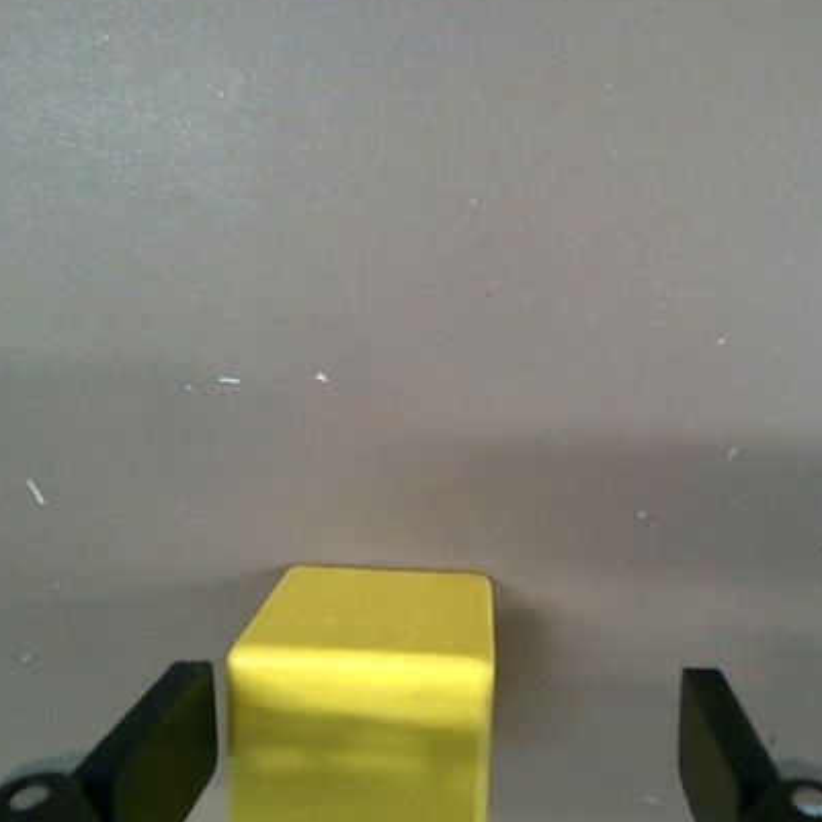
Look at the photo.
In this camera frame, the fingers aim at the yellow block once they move up.
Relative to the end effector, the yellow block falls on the left.
